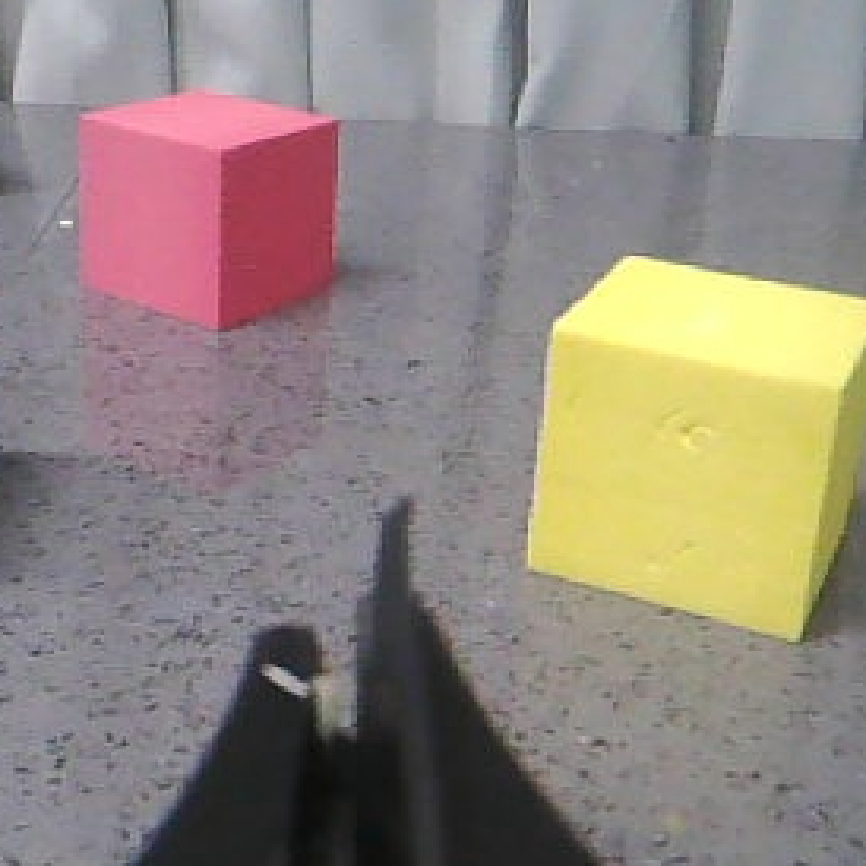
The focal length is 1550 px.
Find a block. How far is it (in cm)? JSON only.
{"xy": [706, 396], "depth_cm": 32.4}
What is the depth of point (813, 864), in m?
0.27
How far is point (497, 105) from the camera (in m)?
0.77
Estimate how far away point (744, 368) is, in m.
0.32
